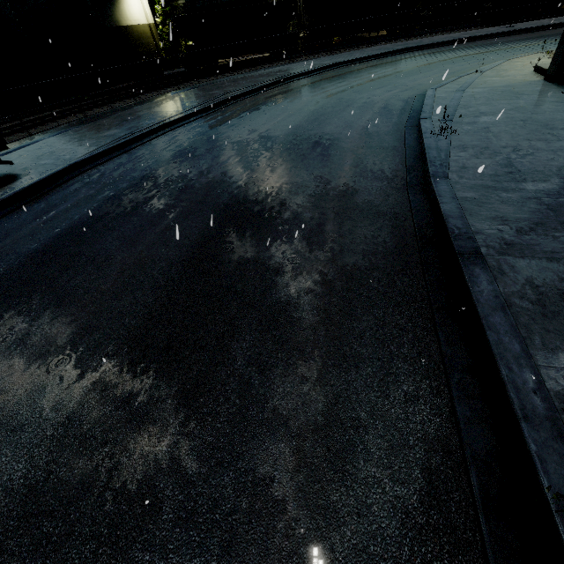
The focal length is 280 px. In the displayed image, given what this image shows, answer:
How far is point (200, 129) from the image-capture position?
12.4 metres

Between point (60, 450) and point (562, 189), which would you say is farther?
point (562, 189)

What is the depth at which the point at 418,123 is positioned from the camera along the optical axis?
9.03 metres

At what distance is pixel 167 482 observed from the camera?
2615 millimetres

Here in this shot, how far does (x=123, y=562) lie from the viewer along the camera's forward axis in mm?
2244

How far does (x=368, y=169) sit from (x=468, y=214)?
3115 mm

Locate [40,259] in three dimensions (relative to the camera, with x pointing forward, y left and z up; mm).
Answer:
(5887, 5031, 469)

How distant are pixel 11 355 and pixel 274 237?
439cm

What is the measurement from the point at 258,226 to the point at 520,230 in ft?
14.3

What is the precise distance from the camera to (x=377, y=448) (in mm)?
2604

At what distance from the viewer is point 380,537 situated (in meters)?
2.17

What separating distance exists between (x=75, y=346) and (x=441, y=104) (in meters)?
12.2

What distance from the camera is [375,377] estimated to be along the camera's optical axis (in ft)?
10.2

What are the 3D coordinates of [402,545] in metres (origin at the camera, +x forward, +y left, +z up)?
(2.12, -0.90, -1.98)

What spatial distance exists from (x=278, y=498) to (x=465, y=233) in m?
4.27

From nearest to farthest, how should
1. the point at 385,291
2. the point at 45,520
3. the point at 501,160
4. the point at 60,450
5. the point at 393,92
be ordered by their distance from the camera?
1. the point at 45,520
2. the point at 60,450
3. the point at 385,291
4. the point at 501,160
5. the point at 393,92

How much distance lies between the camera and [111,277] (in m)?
5.11

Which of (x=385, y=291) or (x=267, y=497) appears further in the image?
(x=385, y=291)

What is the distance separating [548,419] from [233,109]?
54.3 feet

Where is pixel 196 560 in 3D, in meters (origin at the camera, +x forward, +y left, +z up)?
(2.20, 0.67, -2.18)

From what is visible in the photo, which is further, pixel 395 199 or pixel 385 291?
pixel 395 199

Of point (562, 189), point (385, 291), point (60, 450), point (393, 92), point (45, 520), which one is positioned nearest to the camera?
point (45, 520)

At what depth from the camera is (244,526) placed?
231 cm
